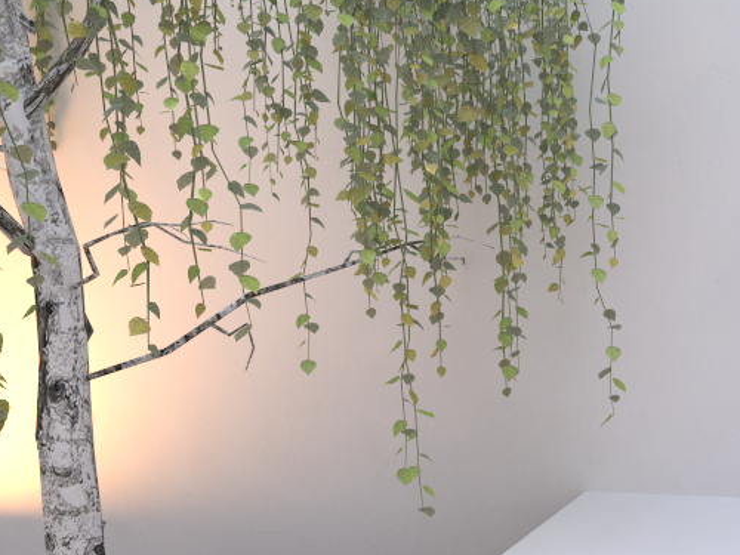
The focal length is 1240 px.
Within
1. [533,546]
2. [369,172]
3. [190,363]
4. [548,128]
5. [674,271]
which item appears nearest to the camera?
[369,172]

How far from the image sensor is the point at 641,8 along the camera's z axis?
2618 mm

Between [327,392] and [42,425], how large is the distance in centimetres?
61

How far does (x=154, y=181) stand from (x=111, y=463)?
0.71 meters

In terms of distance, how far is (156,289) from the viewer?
3322 millimetres

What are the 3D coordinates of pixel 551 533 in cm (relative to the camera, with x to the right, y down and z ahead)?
(35, 52, 256)

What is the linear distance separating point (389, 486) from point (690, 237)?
3.10 ft

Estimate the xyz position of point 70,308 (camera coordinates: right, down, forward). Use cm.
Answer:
(-53, 6, 274)

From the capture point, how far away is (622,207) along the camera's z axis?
106 inches

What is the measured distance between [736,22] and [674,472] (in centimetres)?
98

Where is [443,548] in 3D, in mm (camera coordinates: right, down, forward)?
(165, 632, 3026)

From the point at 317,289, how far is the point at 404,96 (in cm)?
63

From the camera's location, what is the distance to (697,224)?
2.61 metres

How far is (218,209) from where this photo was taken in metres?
3.21

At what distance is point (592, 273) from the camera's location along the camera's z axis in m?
2.33

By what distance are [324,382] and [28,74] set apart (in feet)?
2.94

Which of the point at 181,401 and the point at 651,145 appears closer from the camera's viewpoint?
the point at 651,145

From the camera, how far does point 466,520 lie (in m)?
2.99

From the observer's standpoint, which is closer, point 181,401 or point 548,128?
point 548,128

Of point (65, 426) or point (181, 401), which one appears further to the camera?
point (181, 401)

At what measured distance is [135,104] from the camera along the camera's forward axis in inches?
76.7

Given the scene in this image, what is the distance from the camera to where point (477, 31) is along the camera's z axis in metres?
2.19

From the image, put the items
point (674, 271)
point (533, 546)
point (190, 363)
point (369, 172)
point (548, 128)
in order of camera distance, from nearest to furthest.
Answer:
point (369, 172) → point (548, 128) → point (533, 546) → point (674, 271) → point (190, 363)
